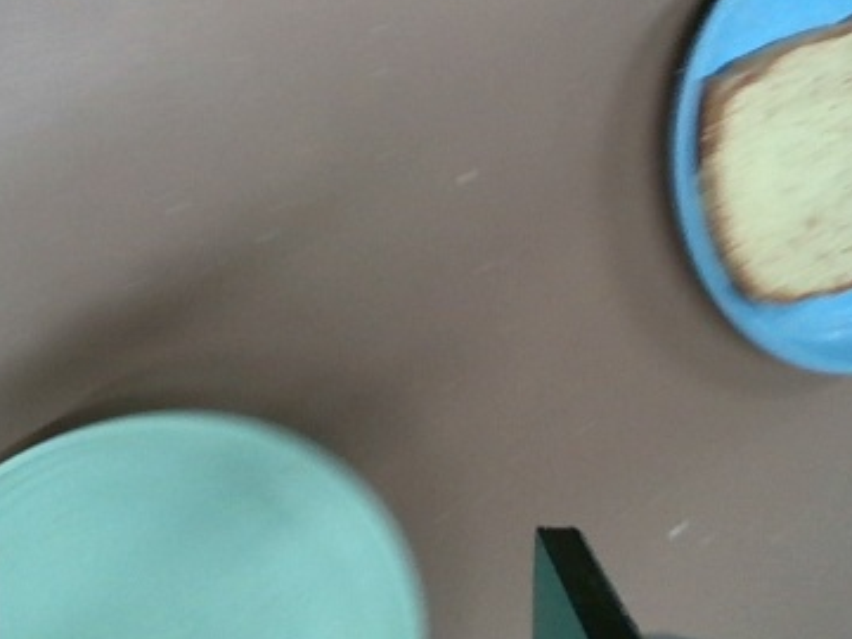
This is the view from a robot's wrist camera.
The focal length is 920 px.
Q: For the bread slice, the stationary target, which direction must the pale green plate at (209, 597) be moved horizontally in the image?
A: right
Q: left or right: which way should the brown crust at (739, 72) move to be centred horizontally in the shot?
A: left
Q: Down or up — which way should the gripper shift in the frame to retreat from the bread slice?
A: down
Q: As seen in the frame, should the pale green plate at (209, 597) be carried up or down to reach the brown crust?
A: up
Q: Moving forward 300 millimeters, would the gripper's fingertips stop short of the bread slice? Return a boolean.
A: false
